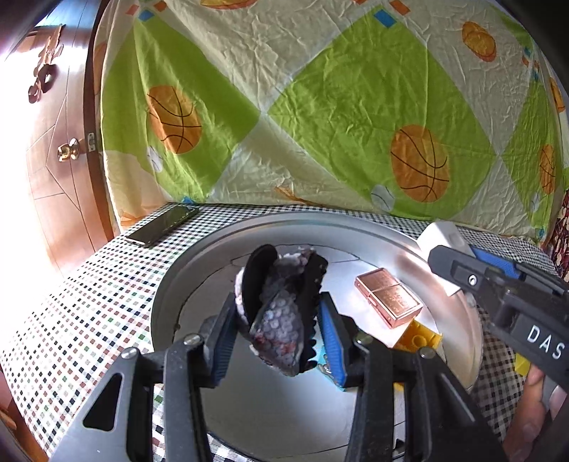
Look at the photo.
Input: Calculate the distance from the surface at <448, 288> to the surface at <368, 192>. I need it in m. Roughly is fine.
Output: about 0.35 meters
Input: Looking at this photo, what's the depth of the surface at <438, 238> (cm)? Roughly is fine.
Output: about 11 centimeters
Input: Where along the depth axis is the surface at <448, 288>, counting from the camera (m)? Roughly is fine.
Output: about 0.10 meters
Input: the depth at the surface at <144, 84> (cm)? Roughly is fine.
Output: about 31 centimeters
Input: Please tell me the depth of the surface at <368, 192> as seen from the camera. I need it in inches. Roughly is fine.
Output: about 16 inches
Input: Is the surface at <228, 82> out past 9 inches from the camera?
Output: yes
